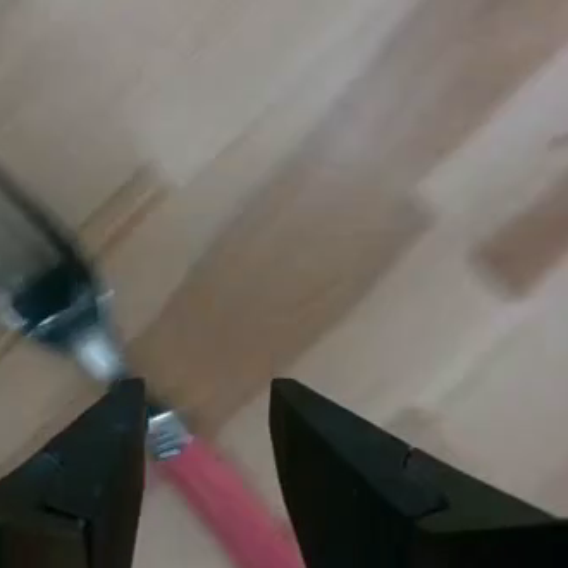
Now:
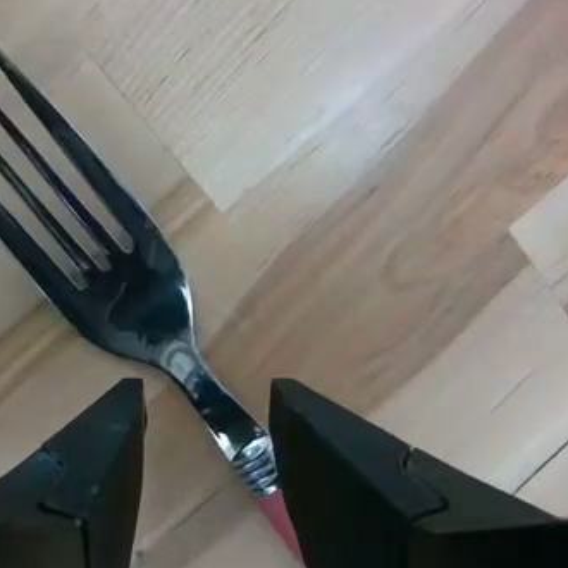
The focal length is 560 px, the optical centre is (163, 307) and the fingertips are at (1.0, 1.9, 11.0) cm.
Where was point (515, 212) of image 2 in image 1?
[422, 173]
